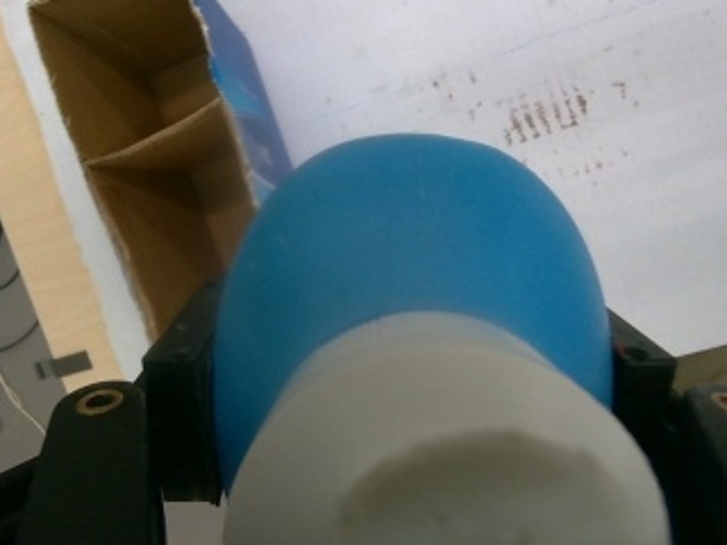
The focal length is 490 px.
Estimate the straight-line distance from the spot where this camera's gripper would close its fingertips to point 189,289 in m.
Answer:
0.295

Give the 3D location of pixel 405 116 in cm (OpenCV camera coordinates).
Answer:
(3.7, -13.8, 44.0)

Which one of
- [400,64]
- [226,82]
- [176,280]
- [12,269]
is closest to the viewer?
[226,82]

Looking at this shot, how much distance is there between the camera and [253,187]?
0.289 meters

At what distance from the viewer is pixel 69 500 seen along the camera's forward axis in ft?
0.199

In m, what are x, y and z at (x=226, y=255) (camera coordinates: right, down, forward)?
(-0.128, -0.016, 0.454)

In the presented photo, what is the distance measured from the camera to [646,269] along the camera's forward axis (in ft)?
1.465

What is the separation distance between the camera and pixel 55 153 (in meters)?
0.465

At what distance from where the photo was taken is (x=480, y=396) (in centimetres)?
6.1

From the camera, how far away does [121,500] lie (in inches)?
2.43

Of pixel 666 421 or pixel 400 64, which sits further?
pixel 400 64

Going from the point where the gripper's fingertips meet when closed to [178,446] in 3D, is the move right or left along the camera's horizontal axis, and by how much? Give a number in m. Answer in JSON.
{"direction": "left", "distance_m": 0.037}

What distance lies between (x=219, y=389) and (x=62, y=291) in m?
0.497

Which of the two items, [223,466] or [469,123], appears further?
[469,123]

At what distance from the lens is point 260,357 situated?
0.090 m

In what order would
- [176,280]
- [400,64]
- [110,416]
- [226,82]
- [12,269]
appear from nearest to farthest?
[110,416], [226,82], [176,280], [400,64], [12,269]

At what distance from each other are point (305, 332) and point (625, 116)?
43.9 cm

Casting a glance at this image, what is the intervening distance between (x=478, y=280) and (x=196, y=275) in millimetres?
343

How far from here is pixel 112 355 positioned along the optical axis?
0.505 m

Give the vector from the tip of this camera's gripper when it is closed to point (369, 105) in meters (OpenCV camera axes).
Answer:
(0.001, -0.156, 0.326)

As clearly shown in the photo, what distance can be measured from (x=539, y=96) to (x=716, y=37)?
0.476 ft

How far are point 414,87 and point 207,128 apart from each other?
0.200 metres

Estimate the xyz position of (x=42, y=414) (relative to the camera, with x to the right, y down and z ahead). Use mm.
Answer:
(-830, 367, 1221)

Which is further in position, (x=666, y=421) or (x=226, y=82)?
(x=226, y=82)

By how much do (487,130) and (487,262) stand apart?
0.378 m

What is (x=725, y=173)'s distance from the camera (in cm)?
43.3

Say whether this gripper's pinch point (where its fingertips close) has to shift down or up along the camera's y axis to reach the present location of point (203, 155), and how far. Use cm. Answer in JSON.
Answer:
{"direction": "up", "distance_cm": 10.3}
